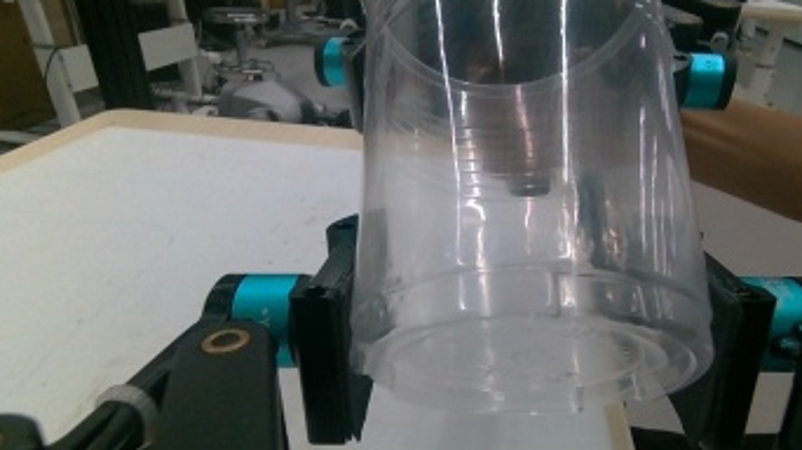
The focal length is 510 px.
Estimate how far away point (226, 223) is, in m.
0.406
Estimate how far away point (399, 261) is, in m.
0.081
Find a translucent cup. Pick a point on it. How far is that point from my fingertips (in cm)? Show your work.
Where the fingertips would meet: pixel (505, 279), depth ≈ 11.4 cm
Translucent cup: pixel (533, 308), depth ≈ 7.2 cm
Ahead = object depth - fingertip depth = 7.2 - 11.4 = -4.2 cm
Right of the fingertips ≈ 0.0 cm
Down from the fingertips ≈ 0.1 cm
Distance = √(ahead² + right² + down²) = √((-4.2)² + 0.0² + 0.1²) = 4.2 cm
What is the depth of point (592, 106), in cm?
8.1
